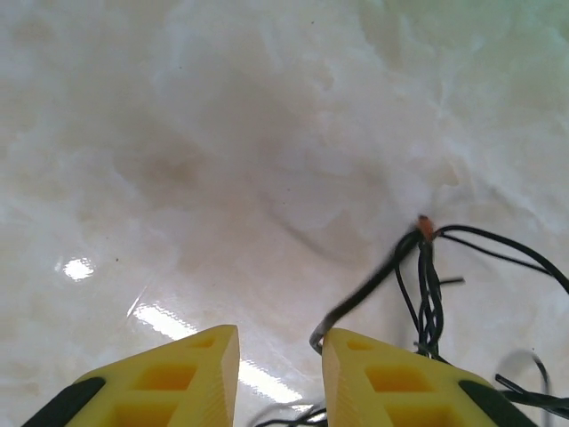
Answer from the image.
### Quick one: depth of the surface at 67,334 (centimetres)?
14 centimetres

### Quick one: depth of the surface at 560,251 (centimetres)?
16 centimetres

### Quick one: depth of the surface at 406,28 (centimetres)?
14 centimetres

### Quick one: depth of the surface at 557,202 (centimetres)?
16 centimetres

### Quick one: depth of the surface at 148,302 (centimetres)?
14 centimetres

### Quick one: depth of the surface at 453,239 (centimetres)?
15 centimetres

